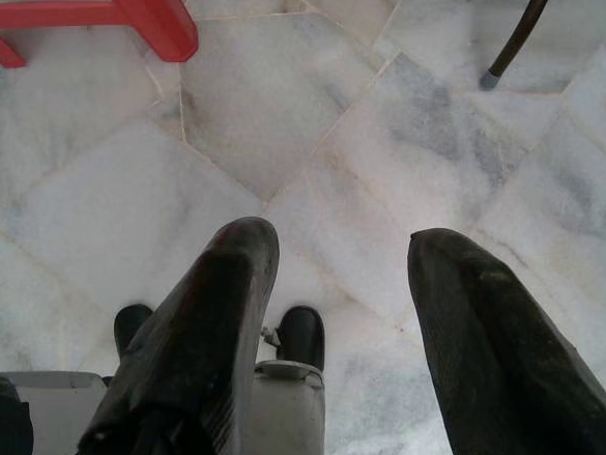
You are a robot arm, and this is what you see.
Find the depth of the stool leg near column 150, row 8. Measure in cm. Tell me briefly.
Answer: It's about 55.3cm away.
Find the depth of point column 209, row 204. Measure in cm. Tell me briefly.
Answer: It's about 64.8cm away.
Find the depth of point column 75, row 295. Measure in cm. Tell me briefly.
Answer: It's about 64.6cm away.
